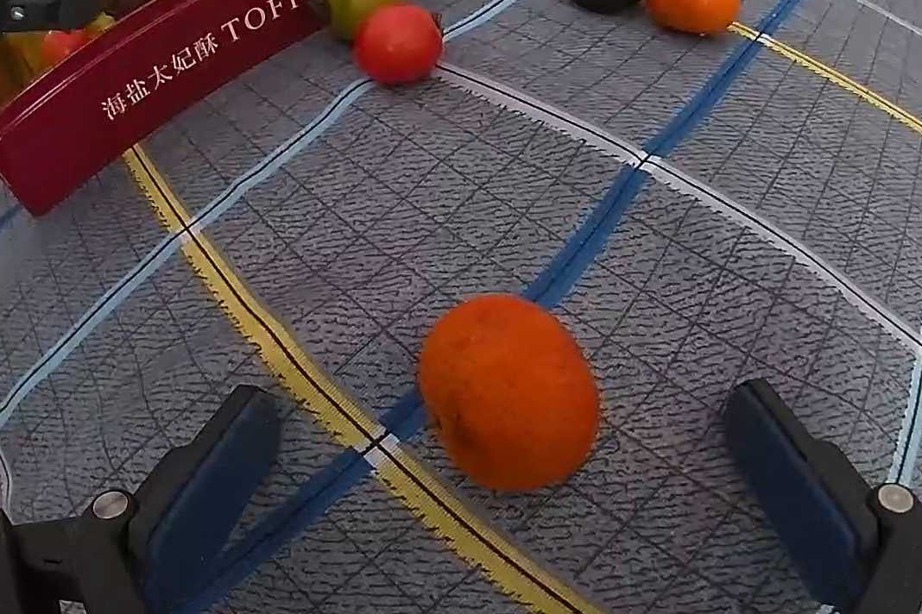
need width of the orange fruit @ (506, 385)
2.9 centimeters
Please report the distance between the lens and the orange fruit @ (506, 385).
8.4 centimeters
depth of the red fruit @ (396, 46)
17.3 centimeters
